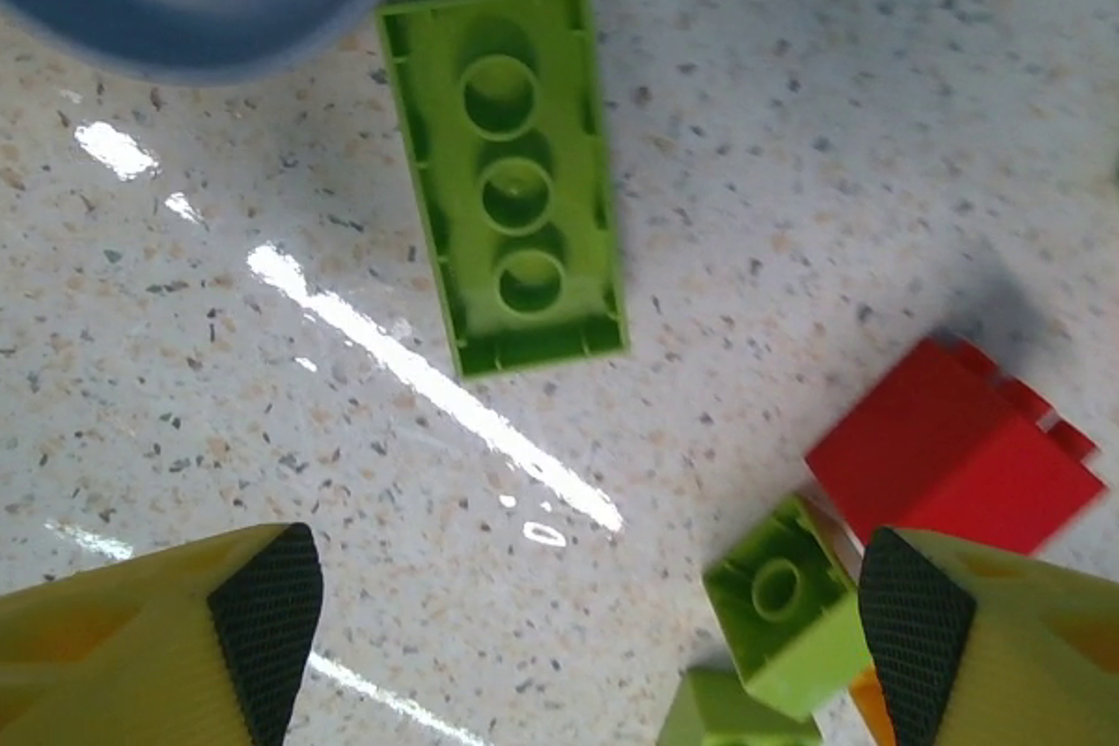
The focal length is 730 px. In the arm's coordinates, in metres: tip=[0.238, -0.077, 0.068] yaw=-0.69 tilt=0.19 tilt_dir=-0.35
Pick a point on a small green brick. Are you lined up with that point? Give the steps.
Small green brick: at (786, 597)
Going straight down, the gripper lands at: (547, 382)
Gap right in the picture ~ 0.051 m
Gap up in the picture ~ -0.056 m
Picture right, in the arm's axes = (cos(yaw), sin(yaw)) = (cos(-0.69), sin(-0.69)) = (0.771, -0.637)
Picture up, in the arm's axes = (-sin(yaw), cos(yaw)) = (0.637, 0.771)
Move = gap right * picture right + gap up * picture up = 0.051 * (0.771, -0.637) + (-0.056) * (0.637, 0.771) = (0.004, -0.076) m
Target = tip + move = (0.238, -0.077) + (0.004, -0.076) = (0.242, -0.153) m
Distance to move = sqrt(0.004**2 + (-0.076)**2) = 0.076 m
Lined up (within 0.02 m)? 0.076 >= 0.02, so no
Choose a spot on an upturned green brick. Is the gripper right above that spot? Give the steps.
Upturned green brick: at (506, 178)
Going straight down, the gripper lands at: (547, 382)
Gap right in the picture ~ -0.006 m
Gap up in the picture ~ 0.038 m
Picture right, in the arm's axes = (cos(yaw), sin(yaw)) = (cos(-0.69), sin(-0.69)) = (0.771, -0.637)
Picture up, in the arm's axes = (-sin(yaw), cos(yaw)) = (0.637, 0.771)
Move = gap right * picture right + gap up * picture up = -0.006 * (0.771, -0.637) + 0.038 * (0.637, 0.771) = (0.020, 0.033) m
Target = tip + move = (0.238, -0.077) + (0.020, 0.033) = (0.258, -0.044) m
Distance to move = sqrt(0.020**2 + 0.033**2) = 0.039 m
Lined up (within 0.02 m)? 0.039 >= 0.02, so no
